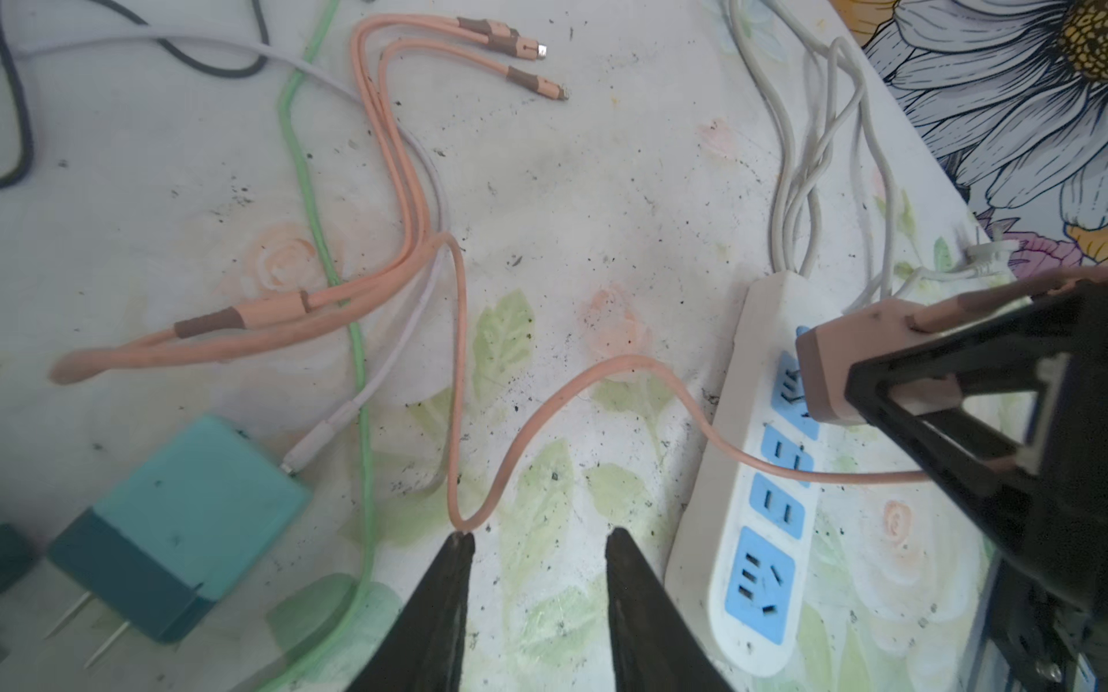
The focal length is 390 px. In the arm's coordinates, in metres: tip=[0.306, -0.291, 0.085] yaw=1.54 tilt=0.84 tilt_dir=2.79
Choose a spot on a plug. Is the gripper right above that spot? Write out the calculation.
Plug: at (840, 371)
Where the gripper would land: (477, 523)
Error right in the image ≈ 0.139 m
Error up in the image ≈ 0.055 m
Image right, in the arm's axes = (cos(yaw), sin(yaw)) = (cos(1.54), sin(1.54)) = (0.031, 1.000)
Image up, in the arm's axes = (-sin(yaw), cos(yaw)) = (-1.000, 0.031)
Move = error right × image right + error up × image up = 0.139 × (0.031, 1.000) + 0.055 × (-1.000, 0.031) = (-0.051, 0.141) m
New position = tip + move = (0.306, -0.291) + (-0.051, 0.141) = (0.255, -0.150) m
Length of the move = √((-0.051)² + 0.141²) = 0.150 m
Lined up (within 0.02 m)? 0.150 ≥ 0.02, so no
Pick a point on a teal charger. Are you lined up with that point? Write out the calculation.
Teal charger: at (192, 515)
Where the gripper would land: (477, 523)
Error right in the image ≈ -0.086 m
Error up in the image ≈ 0.008 m
Image right, in the arm's axes = (cos(yaw), sin(yaw)) = (cos(1.54), sin(1.54)) = (0.031, 1.000)
Image up, in the arm's axes = (-sin(yaw), cos(yaw)) = (-1.000, 0.031)
Move = error right × image right + error up × image up = -0.086 × (0.031, 1.000) + 0.008 × (-1.000, 0.031) = (-0.011, -0.086) m
New position = tip + move = (0.306, -0.291) + (-0.011, -0.086) = (0.295, -0.377) m
Length of the move = √((-0.011)² + (-0.086)²) = 0.087 m
Lined up (within 0.02 m)? 0.087 ≥ 0.02, so no
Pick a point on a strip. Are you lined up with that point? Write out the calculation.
Strip: at (752, 335)
Where the gripper would land: (477, 523)
Error right in the image ≈ 0.149 m
Error up in the image ≈ 0.086 m
Image right, in the arm's axes = (cos(yaw), sin(yaw)) = (cos(1.54), sin(1.54)) = (0.031, 1.000)
Image up, in the arm's axes = (-sin(yaw), cos(yaw)) = (-1.000, 0.031)
Move = error right × image right + error up × image up = 0.149 × (0.031, 1.000) + 0.086 × (-1.000, 0.031) = (-0.081, 0.152) m
New position = tip + move = (0.306, -0.291) + (-0.081, 0.152) = (0.225, -0.139) m
Length of the move = √((-0.081)² + 0.152²) = 0.172 m
Lined up (within 0.02 m)? 0.172 ≥ 0.02, so no
